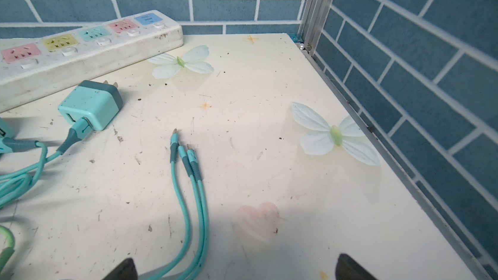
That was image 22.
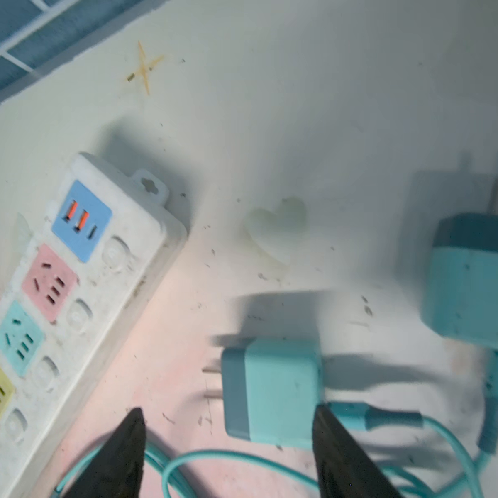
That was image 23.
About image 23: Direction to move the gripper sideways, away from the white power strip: right.
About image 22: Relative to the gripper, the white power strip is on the left.
